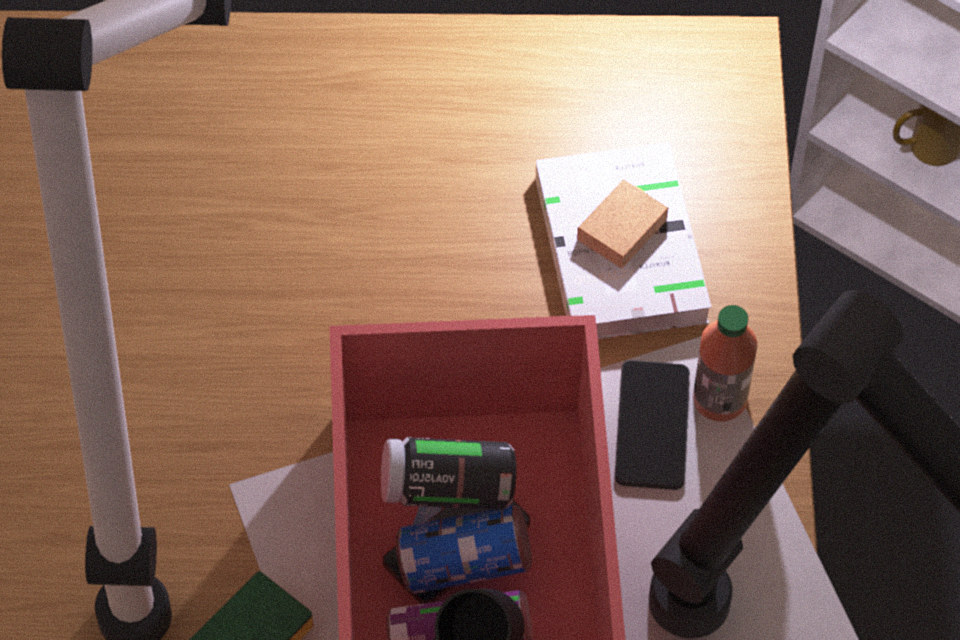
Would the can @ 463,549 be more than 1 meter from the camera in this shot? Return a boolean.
true
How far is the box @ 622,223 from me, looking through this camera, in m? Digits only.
2.84
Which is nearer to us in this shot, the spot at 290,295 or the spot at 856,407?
spot at 290,295
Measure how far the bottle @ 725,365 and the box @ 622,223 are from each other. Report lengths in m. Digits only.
0.23
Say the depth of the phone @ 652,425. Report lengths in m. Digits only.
2.76
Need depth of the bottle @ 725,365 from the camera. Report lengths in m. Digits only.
2.68
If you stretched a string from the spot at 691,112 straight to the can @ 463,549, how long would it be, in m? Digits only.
0.65
